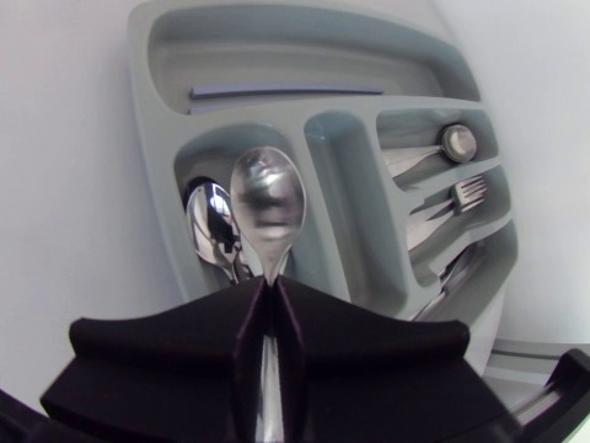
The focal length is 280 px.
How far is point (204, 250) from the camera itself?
12.3 cm

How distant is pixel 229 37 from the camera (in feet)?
0.505

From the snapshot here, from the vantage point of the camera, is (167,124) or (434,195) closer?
(167,124)

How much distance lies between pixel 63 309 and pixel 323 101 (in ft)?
0.590

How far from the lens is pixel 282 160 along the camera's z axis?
98mm

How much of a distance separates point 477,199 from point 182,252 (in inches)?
12.27

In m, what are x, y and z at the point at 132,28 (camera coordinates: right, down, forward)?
(-0.084, -0.101, 0.102)

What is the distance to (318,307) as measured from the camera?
0.067m

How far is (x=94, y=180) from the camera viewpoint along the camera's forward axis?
0.117 metres

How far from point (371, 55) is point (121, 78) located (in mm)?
225

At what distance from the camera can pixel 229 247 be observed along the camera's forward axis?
5.01 inches

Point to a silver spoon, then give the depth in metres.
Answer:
(266, 196), 0.097 metres

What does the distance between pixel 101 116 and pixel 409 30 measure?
10.30 inches

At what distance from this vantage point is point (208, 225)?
12.4 centimetres

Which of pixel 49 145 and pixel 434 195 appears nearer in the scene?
pixel 49 145

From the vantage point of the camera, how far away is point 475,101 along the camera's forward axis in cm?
25.7

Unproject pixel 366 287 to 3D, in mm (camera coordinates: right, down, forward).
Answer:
(47, 43, 174)

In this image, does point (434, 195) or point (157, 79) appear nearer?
point (157, 79)
